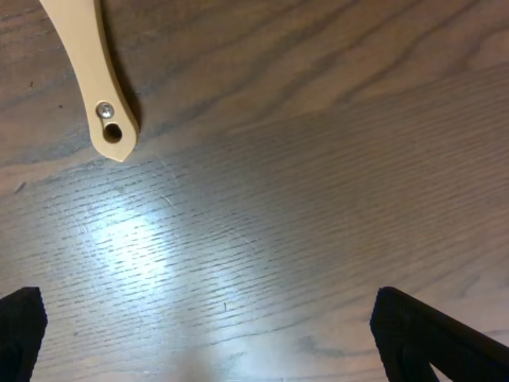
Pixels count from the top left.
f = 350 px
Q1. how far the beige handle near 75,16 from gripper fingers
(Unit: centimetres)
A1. 14.8

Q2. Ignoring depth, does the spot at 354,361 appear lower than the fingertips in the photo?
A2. yes

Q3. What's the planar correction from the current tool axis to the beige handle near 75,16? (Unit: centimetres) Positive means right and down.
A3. [-6.2, -7.8]

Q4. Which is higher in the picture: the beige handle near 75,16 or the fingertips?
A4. the beige handle near 75,16

